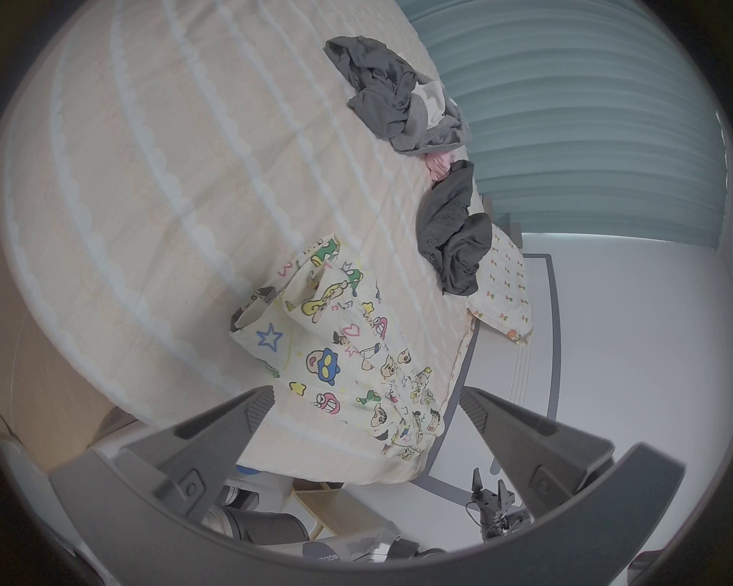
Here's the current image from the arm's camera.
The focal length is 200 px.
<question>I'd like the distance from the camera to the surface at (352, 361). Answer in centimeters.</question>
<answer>about 26.9 centimeters</answer>
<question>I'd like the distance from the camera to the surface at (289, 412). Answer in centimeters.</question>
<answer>about 21.1 centimeters</answer>
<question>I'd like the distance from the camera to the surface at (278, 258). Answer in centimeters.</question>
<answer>about 19.6 centimeters</answer>
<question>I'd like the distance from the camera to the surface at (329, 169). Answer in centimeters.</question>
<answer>about 23.5 centimeters</answer>
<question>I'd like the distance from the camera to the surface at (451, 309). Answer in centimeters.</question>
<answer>about 62.8 centimeters</answer>
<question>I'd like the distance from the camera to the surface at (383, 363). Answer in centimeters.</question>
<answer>about 30.4 centimeters</answer>
